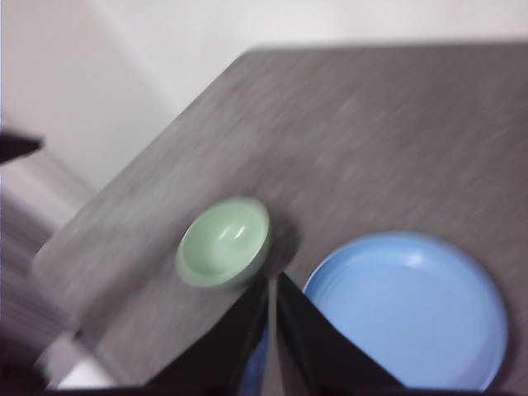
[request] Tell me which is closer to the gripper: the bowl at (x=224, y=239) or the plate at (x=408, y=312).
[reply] plate
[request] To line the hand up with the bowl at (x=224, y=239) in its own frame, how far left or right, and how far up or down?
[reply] left: 7.0 cm / down: 19.4 cm
